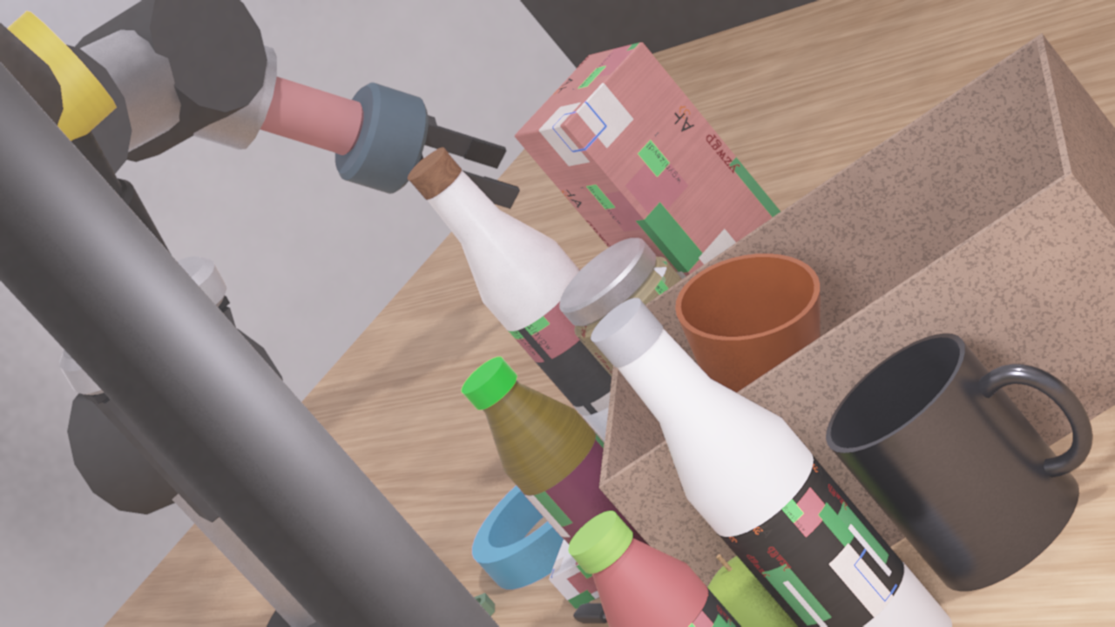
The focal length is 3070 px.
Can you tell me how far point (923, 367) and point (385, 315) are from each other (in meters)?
1.082

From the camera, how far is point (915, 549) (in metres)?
1.542

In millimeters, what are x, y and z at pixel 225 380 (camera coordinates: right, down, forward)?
(-127, 26, 1171)

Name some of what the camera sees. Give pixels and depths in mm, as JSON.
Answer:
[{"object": "plug", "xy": [591, 613], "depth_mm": 1803}, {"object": "bottle", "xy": [765, 489], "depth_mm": 1461}]

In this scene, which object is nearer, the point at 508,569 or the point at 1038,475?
the point at 1038,475

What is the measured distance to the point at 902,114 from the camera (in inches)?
83.81

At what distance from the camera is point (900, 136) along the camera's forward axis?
1.738 metres

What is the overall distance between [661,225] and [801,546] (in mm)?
435

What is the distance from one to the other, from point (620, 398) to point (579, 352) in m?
0.216

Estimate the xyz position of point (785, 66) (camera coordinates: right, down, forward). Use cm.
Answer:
(17.7, -19.2, 238.8)

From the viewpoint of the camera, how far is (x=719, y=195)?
6.205 feet

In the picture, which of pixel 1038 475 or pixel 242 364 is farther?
pixel 1038 475

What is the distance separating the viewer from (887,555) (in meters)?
1.497

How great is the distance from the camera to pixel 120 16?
2156 millimetres

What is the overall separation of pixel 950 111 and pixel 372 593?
62.9 centimetres

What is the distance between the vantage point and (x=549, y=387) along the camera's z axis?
2178mm

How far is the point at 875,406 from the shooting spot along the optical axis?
1566mm

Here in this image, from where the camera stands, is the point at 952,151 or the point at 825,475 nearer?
the point at 825,475
